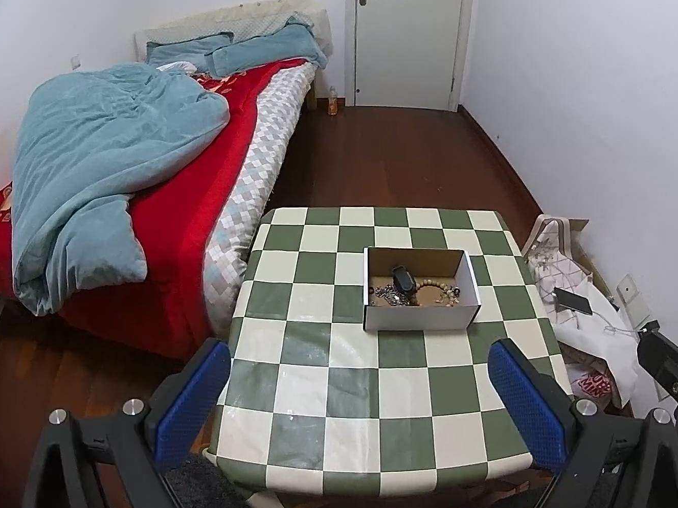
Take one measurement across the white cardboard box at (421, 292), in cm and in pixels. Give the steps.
Real size ≈ 14.2 cm
Opposite edges: (421, 248), (422, 330)
Apparent size = √((422 - 421)² + (330 - 248)²) = 82 px
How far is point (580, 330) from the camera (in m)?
0.717
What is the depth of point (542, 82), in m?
1.195
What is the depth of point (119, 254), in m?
0.476
